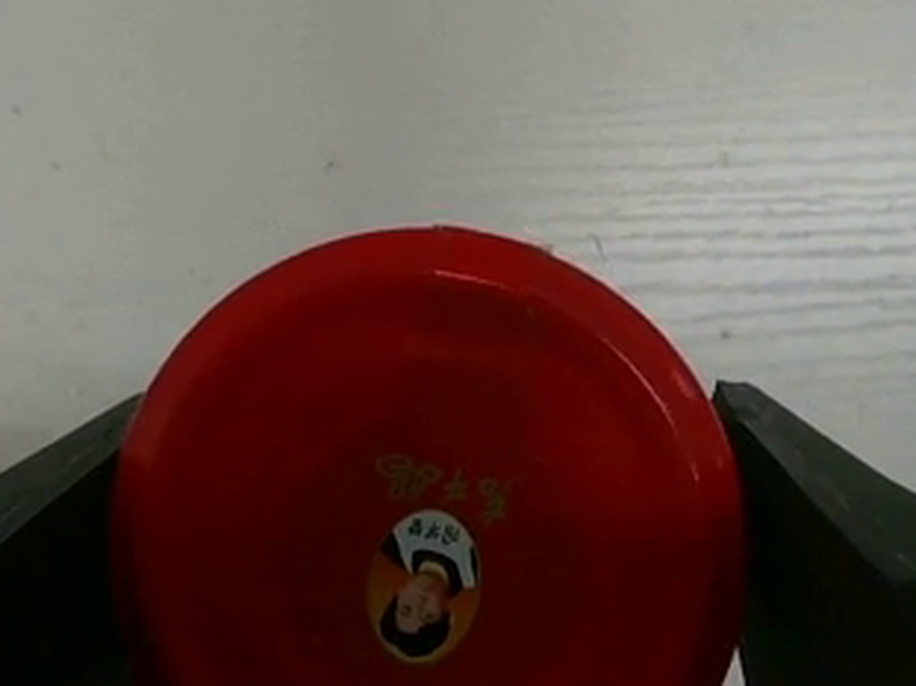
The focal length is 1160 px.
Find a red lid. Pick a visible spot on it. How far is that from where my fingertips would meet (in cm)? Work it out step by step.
Where the fingertips would meet: pixel (443, 416), depth: about 14.9 cm
Red lid: pixel (428, 543), depth: about 11.2 cm
Ahead = object depth - fingertip depth = 11.2 - 14.9 = -3.7 cm
Right of the fingertips: about 0.0 cm
Down from the fingertips: about 0.7 cm
Total distance = sqrt(ahead^2 + right^2 + down^2) = sqrt((-3.7)^2 + 0.0^2 + 0.7^2) = 3.8 cm
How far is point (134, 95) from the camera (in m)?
0.265
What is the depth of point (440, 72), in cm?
25.8
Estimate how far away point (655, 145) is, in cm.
25.3
